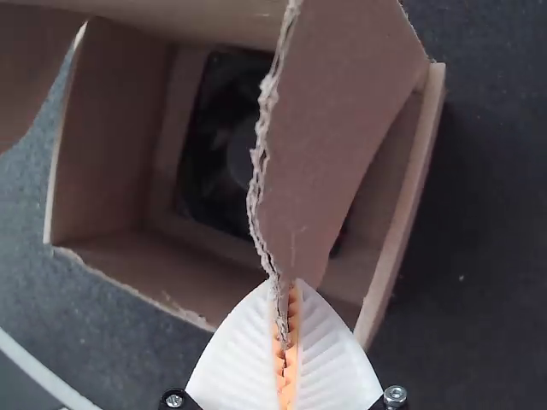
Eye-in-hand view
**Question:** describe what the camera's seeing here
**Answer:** A white gripper with orange inner pads is pinching the torn edge of a flap on an open brown cardboard box, which has a dark object inside.

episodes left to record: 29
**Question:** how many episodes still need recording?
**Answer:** There are 29 episodes left to record.

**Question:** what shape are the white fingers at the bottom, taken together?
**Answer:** Pointed arch, tapering upward

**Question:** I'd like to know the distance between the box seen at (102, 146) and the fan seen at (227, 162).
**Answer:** It's about 7.5 centimetres.

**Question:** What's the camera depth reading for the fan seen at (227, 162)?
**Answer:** The depth is 27.5 centimetres.

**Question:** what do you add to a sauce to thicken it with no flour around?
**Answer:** A cornstarch slurry

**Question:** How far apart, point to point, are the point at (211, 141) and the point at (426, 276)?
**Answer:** The distance is about 14.8 centimetres.

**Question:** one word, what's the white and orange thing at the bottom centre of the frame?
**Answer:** Gripper

